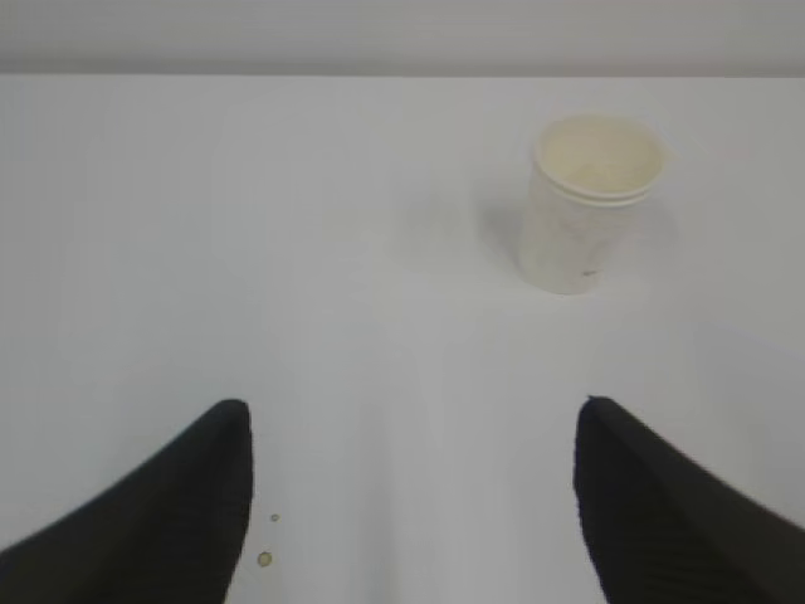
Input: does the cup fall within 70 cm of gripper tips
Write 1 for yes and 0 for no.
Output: 1
